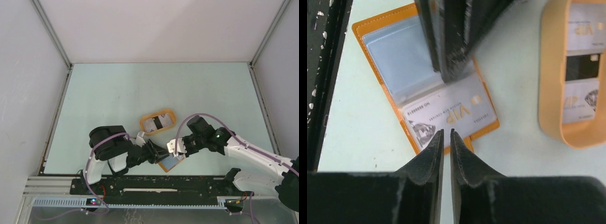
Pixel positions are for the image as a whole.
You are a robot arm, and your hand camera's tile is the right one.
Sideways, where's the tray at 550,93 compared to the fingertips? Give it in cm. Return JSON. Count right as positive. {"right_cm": 11.9}
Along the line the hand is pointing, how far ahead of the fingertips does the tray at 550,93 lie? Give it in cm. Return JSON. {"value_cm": 8.0}
